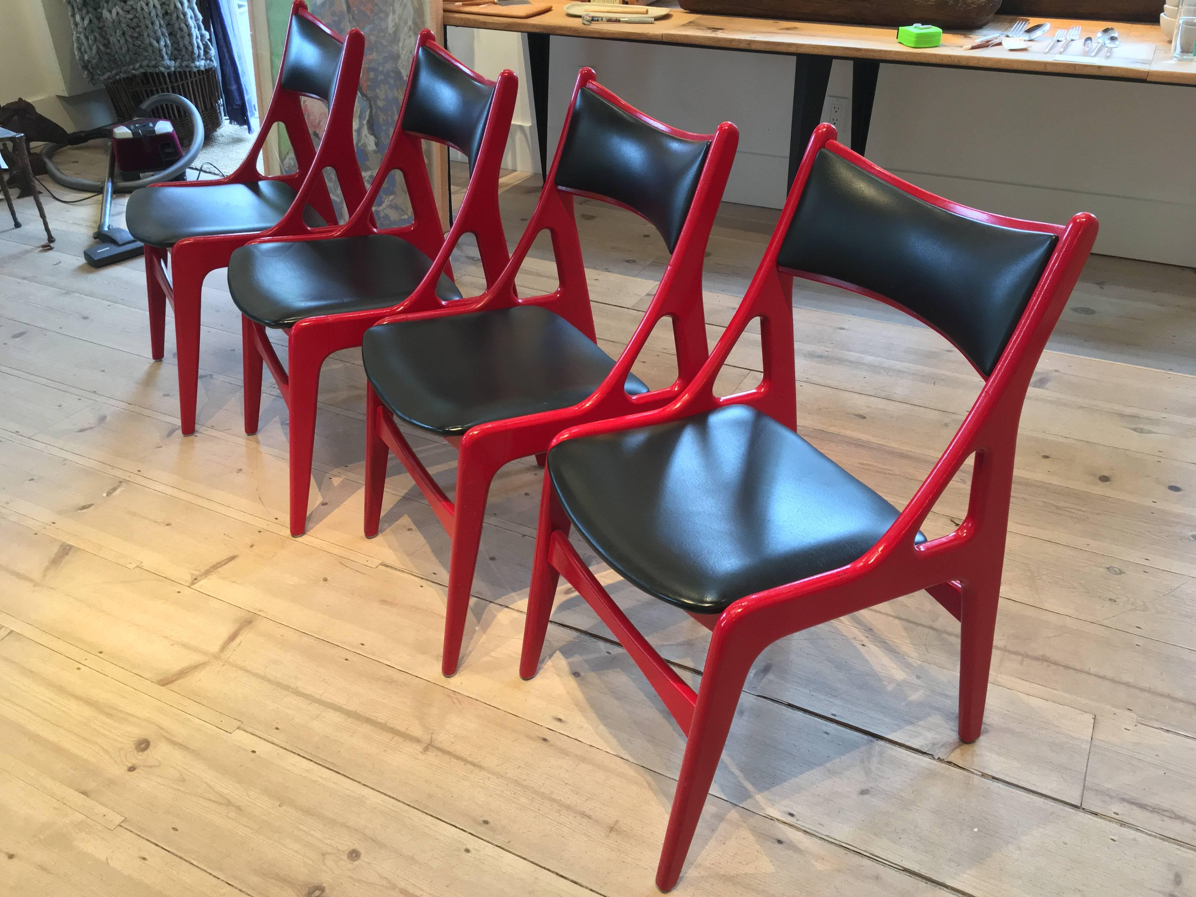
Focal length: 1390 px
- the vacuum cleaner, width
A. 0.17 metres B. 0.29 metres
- B
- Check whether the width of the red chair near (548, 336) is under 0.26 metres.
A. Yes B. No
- B
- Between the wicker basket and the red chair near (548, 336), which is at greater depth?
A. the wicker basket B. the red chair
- A
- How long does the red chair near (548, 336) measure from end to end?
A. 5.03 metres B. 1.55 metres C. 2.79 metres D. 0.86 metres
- D
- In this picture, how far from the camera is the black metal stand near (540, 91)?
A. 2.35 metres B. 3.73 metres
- B
